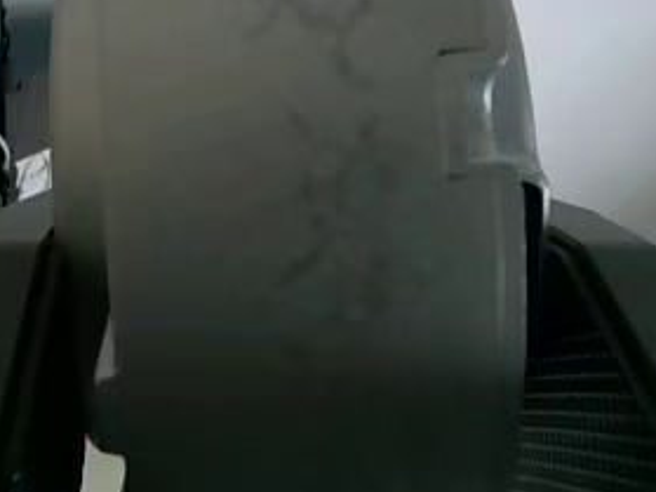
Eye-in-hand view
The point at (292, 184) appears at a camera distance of 3 in.
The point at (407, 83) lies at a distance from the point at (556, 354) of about 1 in.
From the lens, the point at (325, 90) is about 3 in away.
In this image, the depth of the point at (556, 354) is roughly 3 in.
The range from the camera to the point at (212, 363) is 3 in.
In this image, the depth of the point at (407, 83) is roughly 3 in.
